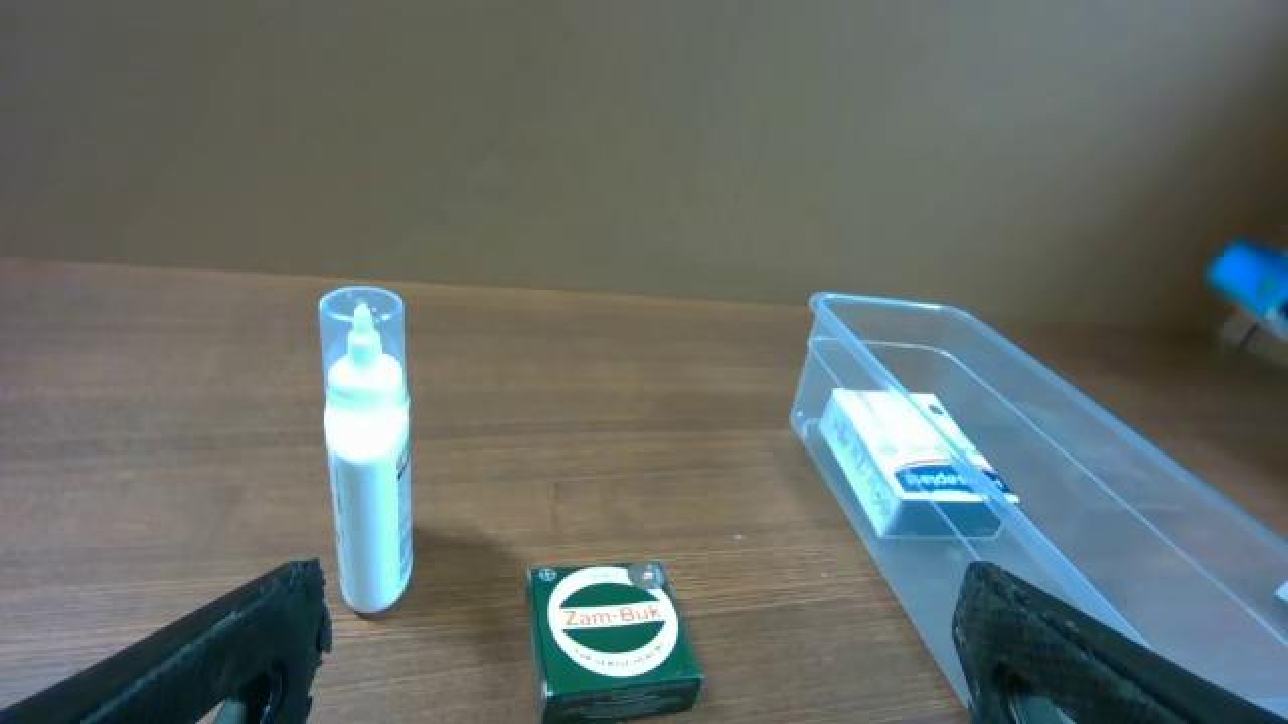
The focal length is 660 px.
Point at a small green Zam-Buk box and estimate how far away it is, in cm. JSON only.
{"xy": [618, 672], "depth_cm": 25.6}
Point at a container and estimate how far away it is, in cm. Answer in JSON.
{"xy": [1123, 535], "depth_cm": 35.1}
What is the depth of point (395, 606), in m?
0.293
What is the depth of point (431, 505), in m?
0.352
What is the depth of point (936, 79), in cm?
60.0
